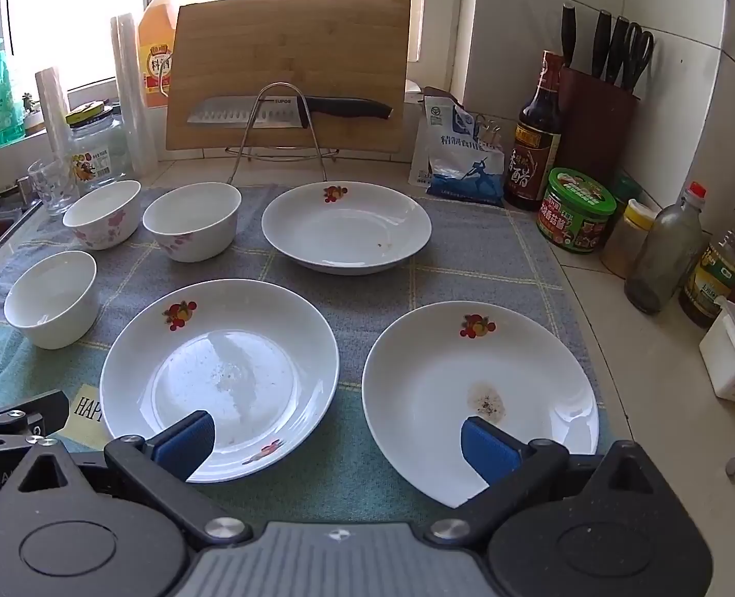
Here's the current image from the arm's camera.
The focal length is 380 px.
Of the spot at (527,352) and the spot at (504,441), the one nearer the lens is the spot at (504,441).
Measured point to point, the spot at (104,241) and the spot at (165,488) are forty-three centimetres apart.
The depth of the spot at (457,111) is fifty centimetres.
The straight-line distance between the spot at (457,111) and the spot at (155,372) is fifty-one centimetres.
